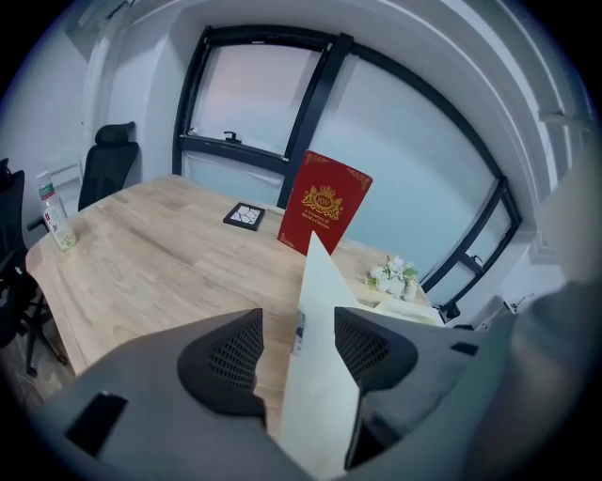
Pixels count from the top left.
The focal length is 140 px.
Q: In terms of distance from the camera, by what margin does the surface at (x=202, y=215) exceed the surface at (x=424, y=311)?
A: 4.3 inches
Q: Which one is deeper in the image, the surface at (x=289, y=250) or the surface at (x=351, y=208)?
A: The surface at (x=289, y=250)
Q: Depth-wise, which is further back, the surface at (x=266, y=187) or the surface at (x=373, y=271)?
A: The surface at (x=266, y=187)
